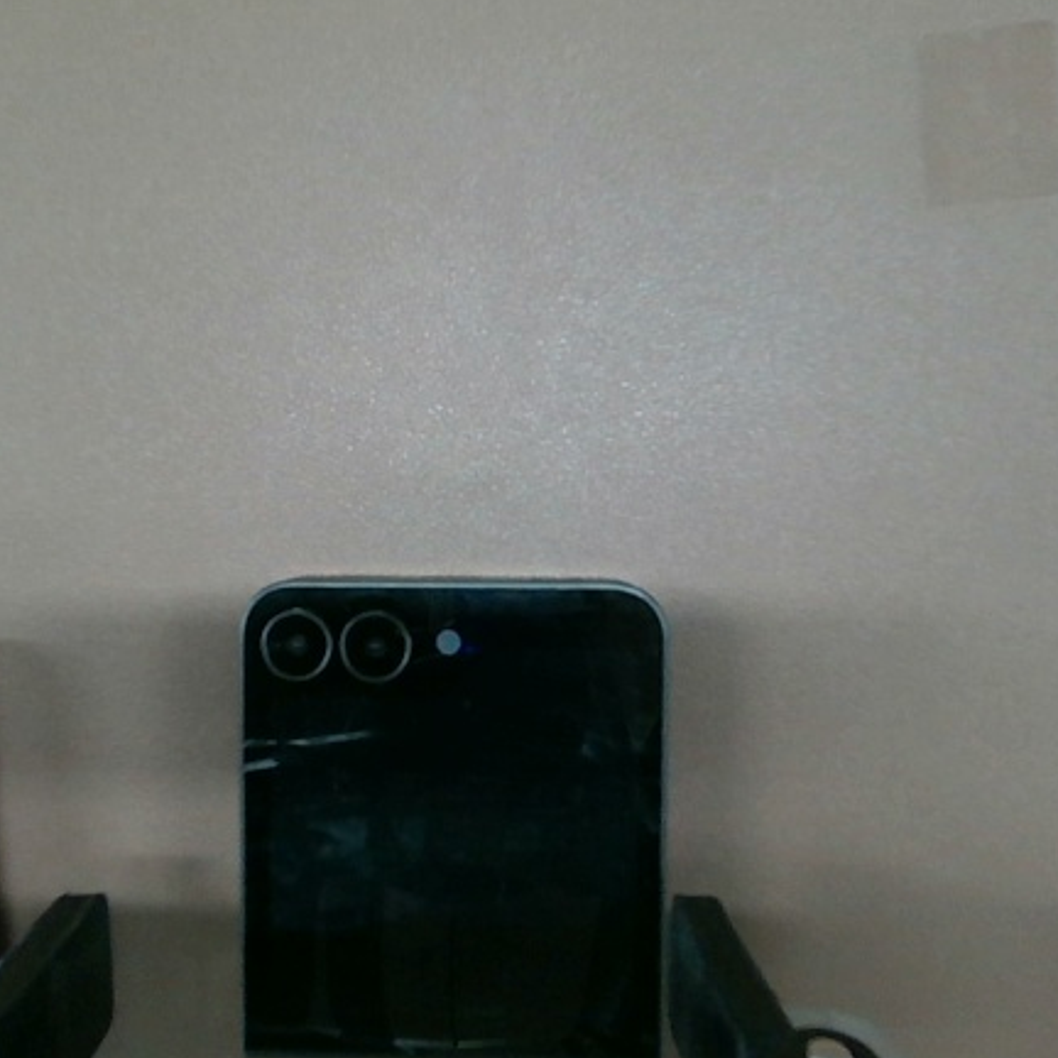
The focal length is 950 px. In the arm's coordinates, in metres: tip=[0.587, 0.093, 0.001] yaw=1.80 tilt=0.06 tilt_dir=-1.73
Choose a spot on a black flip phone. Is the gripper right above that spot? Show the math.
Black flip phone: pixel (454, 821)
Spot straight below the gripper: (391, 918)
Offset right in the picture ≈ 0.012 m
Offset up in the picture ≈ 0.018 m
Picture right, in the arm's axes = (cos(yaw), sin(yaw)) = (cos(1.80), sin(1.80)) = (-0.227, 0.974)
Picture up, in the arm's axes = (-sin(yaw), cos(yaw)) = (-0.974, -0.227)
Move = offset right * picture right + offset up * picture up = 0.012 * (-0.227, 0.974) + 0.018 * (-0.974, -0.227) = (-0.020, 0.008) m
Goal = tip + move = (0.587, 0.093) + (-0.020, 0.008) = (0.567, 0.101) m
Distance to move = sqrt((-0.020)^2 + 0.008^2) = 0.022 m
Lined up (within 0.02 m)? 0.022 >= 0.02, so no
